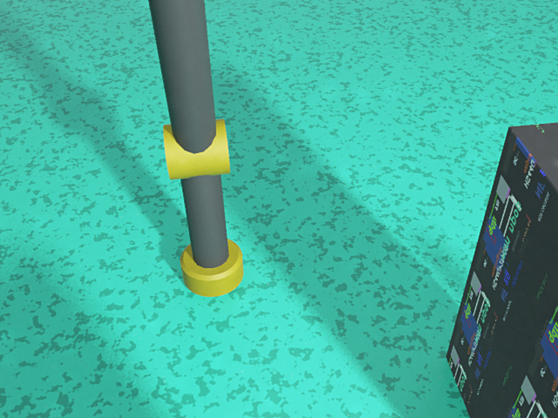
camera-to-surface at [227, 278] distance: 67.9 cm
farther target (the surface at [275, 293], the surface at [204, 172]): the surface at [275, 293]
point-to-point distance the surface at [488, 337]–the surface at [227, 278]: 28.7 cm
real distance the surface at [275, 293] to the surface at [181, 212]: 18.8 cm
